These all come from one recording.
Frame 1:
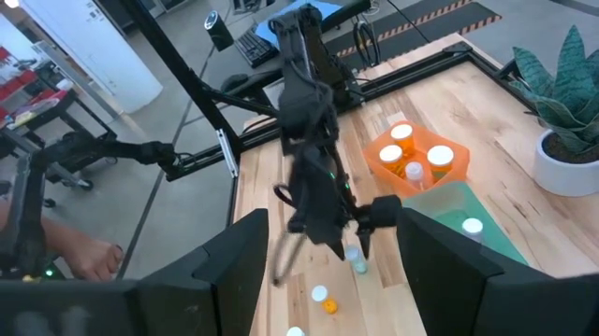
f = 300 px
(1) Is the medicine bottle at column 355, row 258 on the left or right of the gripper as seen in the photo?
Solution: right
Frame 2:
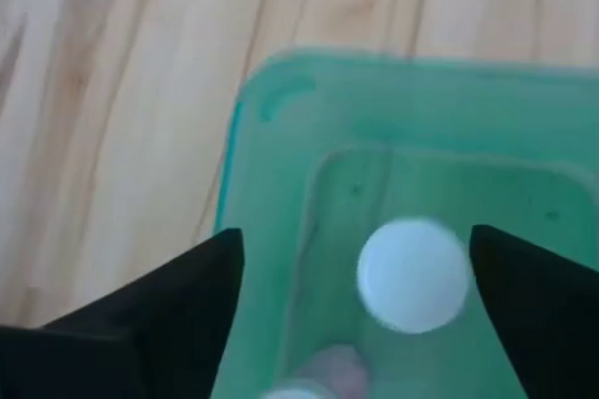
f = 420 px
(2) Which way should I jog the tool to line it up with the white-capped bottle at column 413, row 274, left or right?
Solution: right
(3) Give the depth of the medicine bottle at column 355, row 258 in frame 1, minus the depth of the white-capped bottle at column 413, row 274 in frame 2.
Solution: 411 mm
